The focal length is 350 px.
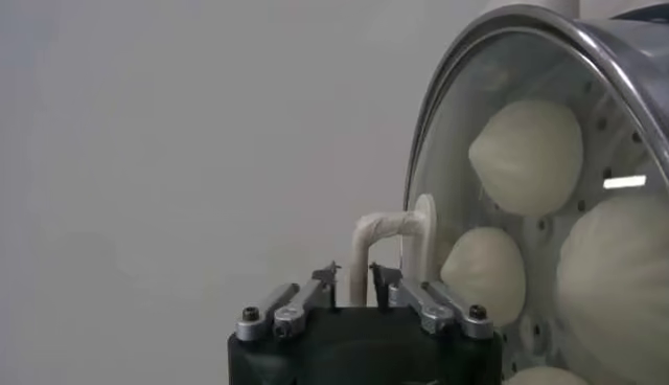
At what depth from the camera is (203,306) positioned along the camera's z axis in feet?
1.557

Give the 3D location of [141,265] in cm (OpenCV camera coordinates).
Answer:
(-26.5, 9.2, 47.1)

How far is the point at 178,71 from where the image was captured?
507 millimetres

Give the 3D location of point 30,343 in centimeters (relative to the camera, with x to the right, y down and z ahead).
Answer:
(-40.3, 19.3, 45.4)

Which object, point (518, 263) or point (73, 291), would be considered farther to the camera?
point (73, 291)

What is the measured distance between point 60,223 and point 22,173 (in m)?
0.088

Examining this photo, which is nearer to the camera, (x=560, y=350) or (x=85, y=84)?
(x=560, y=350)

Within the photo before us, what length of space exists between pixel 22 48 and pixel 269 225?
1.425 feet

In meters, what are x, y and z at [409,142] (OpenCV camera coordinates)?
(0.115, -0.085, 0.532)

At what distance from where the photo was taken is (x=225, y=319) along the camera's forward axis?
0.477 m

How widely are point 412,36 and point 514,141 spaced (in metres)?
0.413

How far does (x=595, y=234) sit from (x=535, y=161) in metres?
0.055

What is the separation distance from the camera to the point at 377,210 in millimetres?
518

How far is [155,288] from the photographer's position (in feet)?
1.541

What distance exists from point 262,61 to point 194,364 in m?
0.446

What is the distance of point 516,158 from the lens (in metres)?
0.206

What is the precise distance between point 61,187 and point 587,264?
586 mm

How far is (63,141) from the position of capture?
1.568 ft

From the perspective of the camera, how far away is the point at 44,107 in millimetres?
483

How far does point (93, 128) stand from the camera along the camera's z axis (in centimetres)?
48.2

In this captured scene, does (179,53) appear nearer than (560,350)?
No
